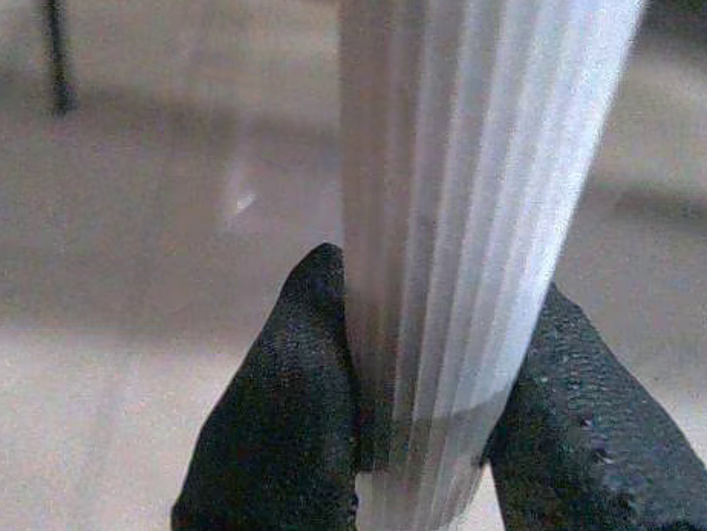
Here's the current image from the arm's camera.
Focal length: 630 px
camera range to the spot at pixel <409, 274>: 2.2 in.
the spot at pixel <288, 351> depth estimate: 2.7 in.
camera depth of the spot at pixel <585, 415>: 2.4 in.
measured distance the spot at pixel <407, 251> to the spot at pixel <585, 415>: 1.0 in.
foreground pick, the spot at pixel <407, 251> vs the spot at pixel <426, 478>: The spot at pixel <407, 251>.
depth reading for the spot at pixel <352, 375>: 2.8 in.
